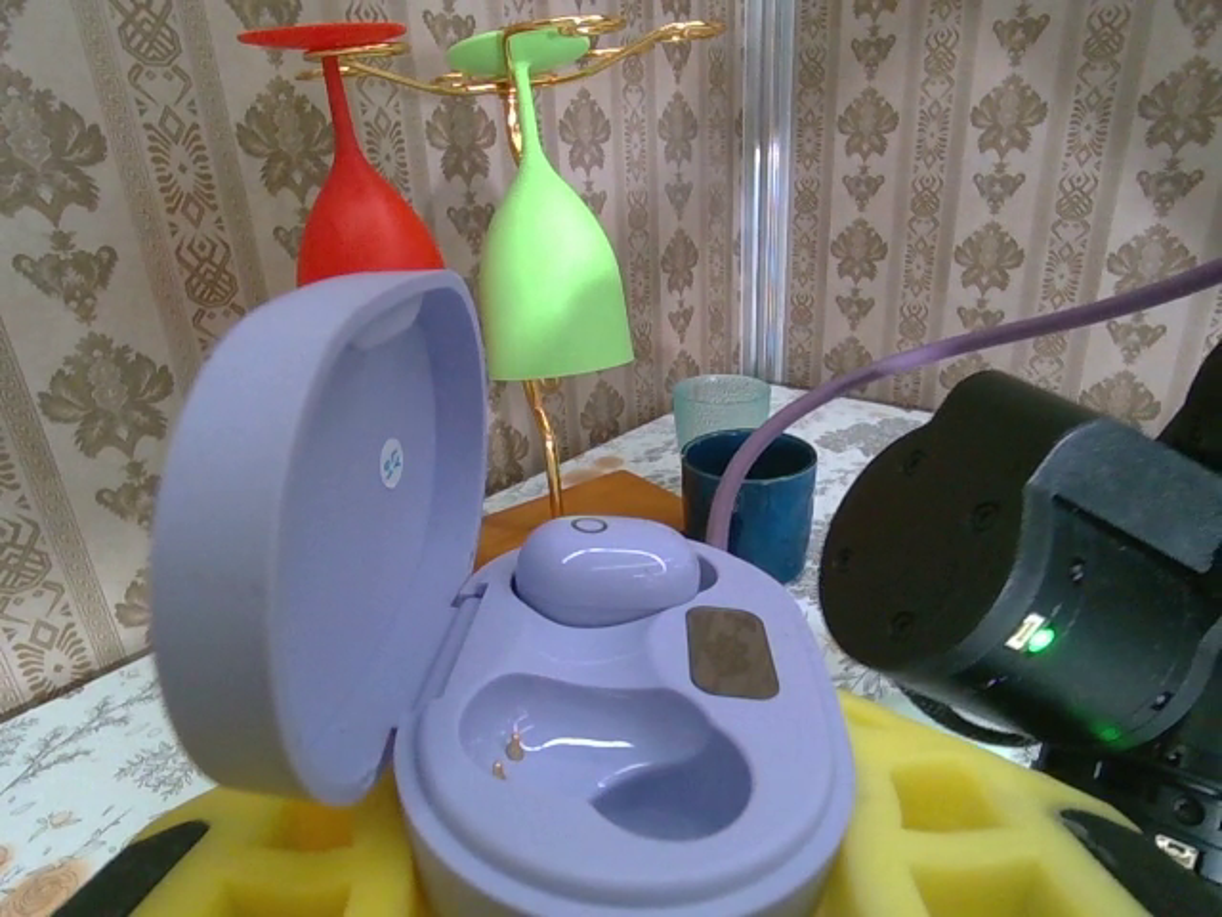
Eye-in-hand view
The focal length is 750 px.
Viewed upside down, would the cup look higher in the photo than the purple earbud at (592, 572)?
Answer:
no
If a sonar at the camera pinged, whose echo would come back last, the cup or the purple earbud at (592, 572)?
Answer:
the cup
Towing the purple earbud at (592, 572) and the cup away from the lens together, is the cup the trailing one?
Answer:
no
